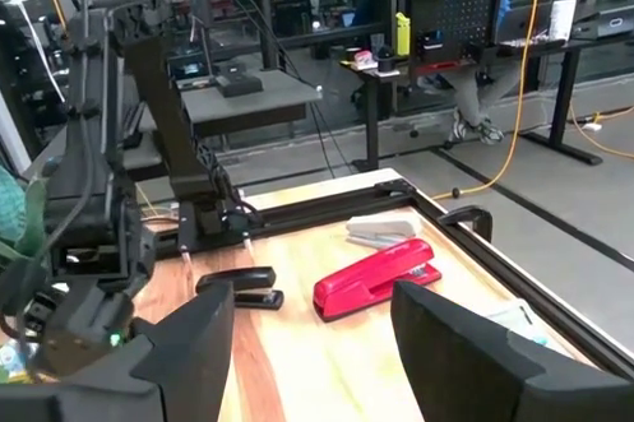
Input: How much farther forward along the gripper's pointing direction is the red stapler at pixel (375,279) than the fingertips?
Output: 372 millimeters from the fingertips.
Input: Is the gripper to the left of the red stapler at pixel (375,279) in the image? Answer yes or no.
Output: Yes.
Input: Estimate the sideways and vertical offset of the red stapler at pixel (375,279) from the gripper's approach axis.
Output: Go 112 millimeters to the right and 192 millimeters down.
